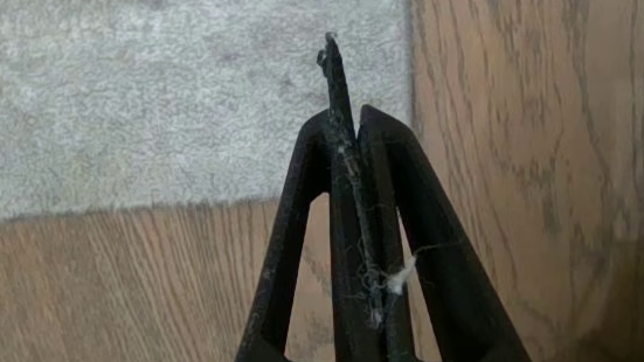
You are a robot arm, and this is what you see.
Query: Guess how far the spot at pixel (x=613, y=136) is from the lens.
[A] 49 centimeters
[B] 70 centimeters
Result: A
Query: What distance separates the spot at pixel (x=567, y=267) from the spot at pixel (x=433, y=85)?
[A] 12 centimeters
[B] 17 centimeters
Result: B
Query: How far does the camera sit from the spot at pixel (x=593, y=30)?
[A] 24 centimeters
[B] 46 centimeters
Result: B
Query: How far is the spot at pixel (x=625, y=48) located from the spot at pixel (x=613, y=136)?
[A] 11 centimeters
[B] 6 centimeters
Result: B
Query: Please tell me the depth of the spot at pixel (x=625, y=48) as seen from the camera.
[A] 85 centimeters
[B] 14 centimeters
[C] 26 centimeters
[D] 47 centimeters
Result: D
Query: What's the z-distance of the spot at pixel (x=614, y=223) from the camera?
[A] 99 centimeters
[B] 52 centimeters
Result: B
